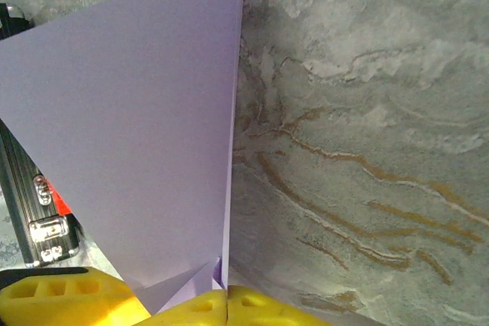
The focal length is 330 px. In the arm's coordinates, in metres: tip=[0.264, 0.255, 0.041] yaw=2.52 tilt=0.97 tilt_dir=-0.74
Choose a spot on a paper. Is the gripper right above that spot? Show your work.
Paper: at (114, 92)
Spot straight below the gripper: (291, 272)
Offset right in the picture ~ -0.034 m
Offset up in the picture ~ 0.057 m
Picture right, in the arm's axes = (cos(yaw), sin(yaw)) = (cos(2.52), sin(2.52)) = (-0.813, 0.582)
Picture up, in the arm's axes = (-sin(yaw), cos(yaw)) = (-0.582, -0.813)
Move = offset right * picture right + offset up * picture up = -0.034 * (-0.813, 0.582) + 0.057 * (-0.582, -0.813) = (-0.006, -0.066) m
New position = tip + move = (0.264, 0.255) + (-0.006, -0.066) = (0.258, 0.189) m
Distance to move = sqrt((-0.006)**2 + (-0.066)**2) = 0.066 m
Lined up (within 0.02 m)? 0.066 >= 0.02, so no
